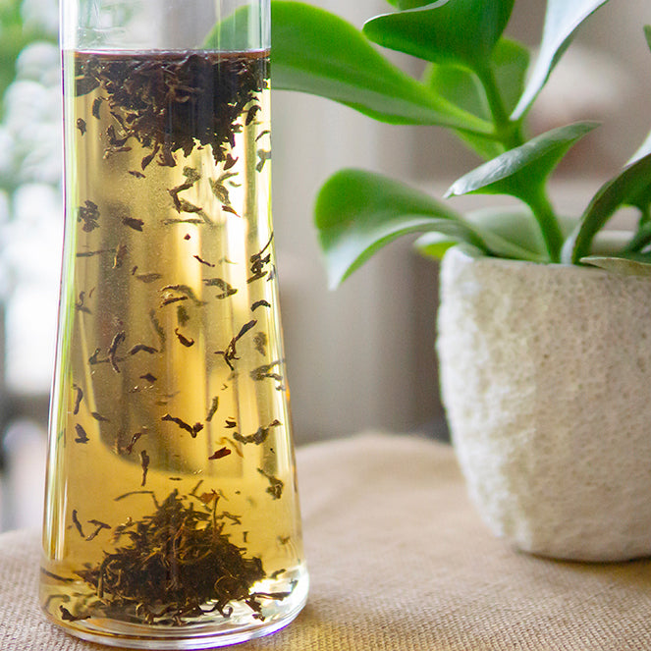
length of the amber liquid at pixel x=170, y=362	19.7 cm
the amber liquid at pixel x=170, y=362 real width	7.4 cm
the white ceramic pot at pixel x=589, y=401 depth estimate	63.7 cm
